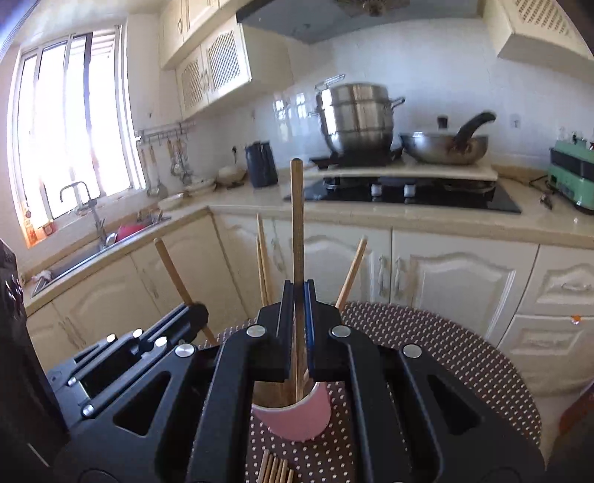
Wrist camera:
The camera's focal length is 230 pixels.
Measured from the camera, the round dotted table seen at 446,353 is 24.5 cm away.
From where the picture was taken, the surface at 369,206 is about 60.8 cm away.
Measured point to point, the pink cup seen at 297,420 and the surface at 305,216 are 57.4 cm apart.
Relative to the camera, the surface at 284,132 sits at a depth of 132.1 cm.
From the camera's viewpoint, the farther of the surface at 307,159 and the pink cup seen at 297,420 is the surface at 307,159.
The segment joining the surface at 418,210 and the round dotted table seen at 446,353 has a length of 36.3 cm.
